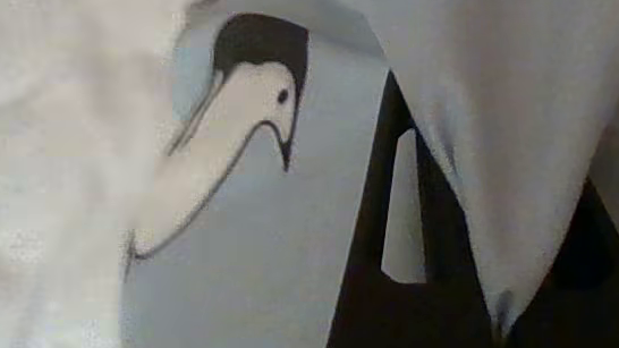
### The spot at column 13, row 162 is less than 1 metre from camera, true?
yes

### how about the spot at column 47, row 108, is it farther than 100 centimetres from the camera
no

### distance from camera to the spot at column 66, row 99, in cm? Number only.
68.9

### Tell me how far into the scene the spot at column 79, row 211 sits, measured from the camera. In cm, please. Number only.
63.0

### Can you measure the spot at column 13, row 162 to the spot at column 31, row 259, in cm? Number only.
10.2

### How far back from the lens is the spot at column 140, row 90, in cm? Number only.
65.5

